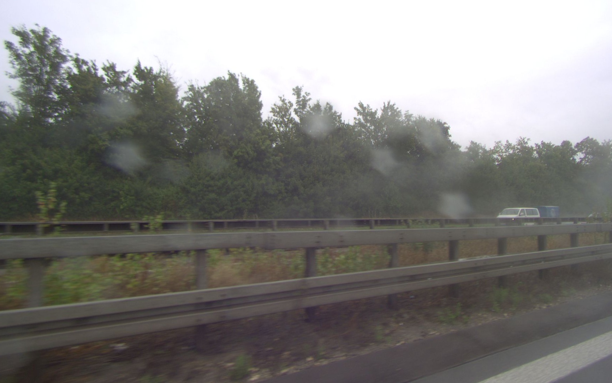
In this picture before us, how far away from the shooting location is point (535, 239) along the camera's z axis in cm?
800

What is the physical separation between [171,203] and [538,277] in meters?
25.3

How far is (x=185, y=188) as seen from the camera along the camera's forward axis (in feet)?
93.6

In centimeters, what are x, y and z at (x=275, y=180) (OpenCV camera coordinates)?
(-275, -95, 3133)

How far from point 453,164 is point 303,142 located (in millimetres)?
21287

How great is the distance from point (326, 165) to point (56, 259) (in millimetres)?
30924

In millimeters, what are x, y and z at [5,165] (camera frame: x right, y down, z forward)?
(-18128, -1495, 21222)

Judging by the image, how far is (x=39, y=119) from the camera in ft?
79.4

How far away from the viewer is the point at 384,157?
38.8 meters

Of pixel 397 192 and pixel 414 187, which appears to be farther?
pixel 414 187

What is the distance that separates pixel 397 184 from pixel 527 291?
113ft

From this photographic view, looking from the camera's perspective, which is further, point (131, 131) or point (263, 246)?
point (131, 131)

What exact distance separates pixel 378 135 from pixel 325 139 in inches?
290

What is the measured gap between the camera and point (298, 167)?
3219 cm

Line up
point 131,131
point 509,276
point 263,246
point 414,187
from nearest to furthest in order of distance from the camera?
1. point 263,246
2. point 509,276
3. point 131,131
4. point 414,187

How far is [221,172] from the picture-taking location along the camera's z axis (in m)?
28.0

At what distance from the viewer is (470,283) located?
17.3 feet

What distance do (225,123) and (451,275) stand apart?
29.2 meters

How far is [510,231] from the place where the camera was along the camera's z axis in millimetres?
5977

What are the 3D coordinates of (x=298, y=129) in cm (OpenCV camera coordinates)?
(-78, -594, 3481)

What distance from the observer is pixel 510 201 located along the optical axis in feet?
160

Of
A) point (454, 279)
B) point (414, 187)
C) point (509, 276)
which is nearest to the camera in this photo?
point (454, 279)

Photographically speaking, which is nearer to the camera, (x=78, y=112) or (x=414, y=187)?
(x=78, y=112)
